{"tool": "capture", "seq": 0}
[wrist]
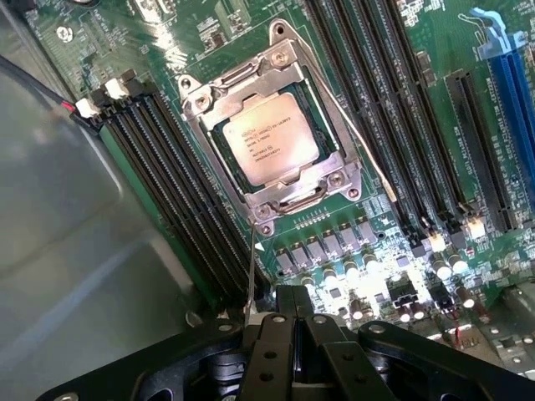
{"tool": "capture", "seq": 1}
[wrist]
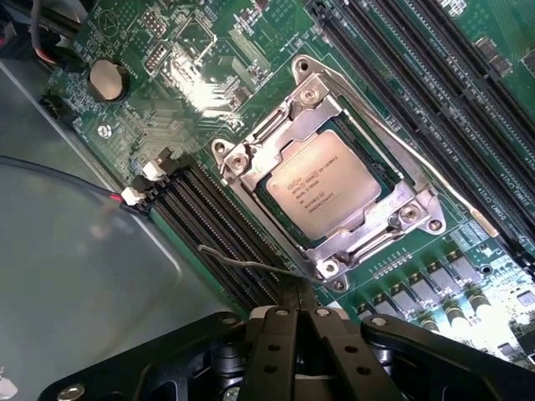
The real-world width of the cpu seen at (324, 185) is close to 43 mm.
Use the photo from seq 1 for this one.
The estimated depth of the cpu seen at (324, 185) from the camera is 154 mm.
